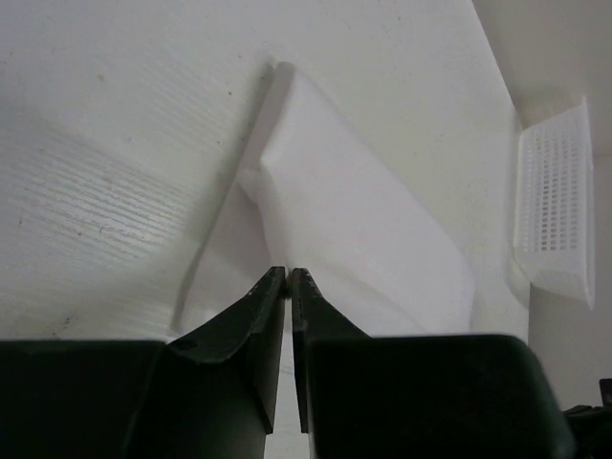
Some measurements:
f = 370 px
Query: depth from camera for the spot at 557,32
Use a full sentence.
Result: The camera is separated from the spot at 557,32 by 58.3 centimetres.
Query: depth from camera for the spot at 163,116
Use a full sentence.
Result: The camera is separated from the spot at 163,116 by 17.3 centimetres.
Query: depth from camera for the spot at 225,411
Use a full sentence.
Result: The camera is separated from the spot at 225,411 by 6.6 centimetres.
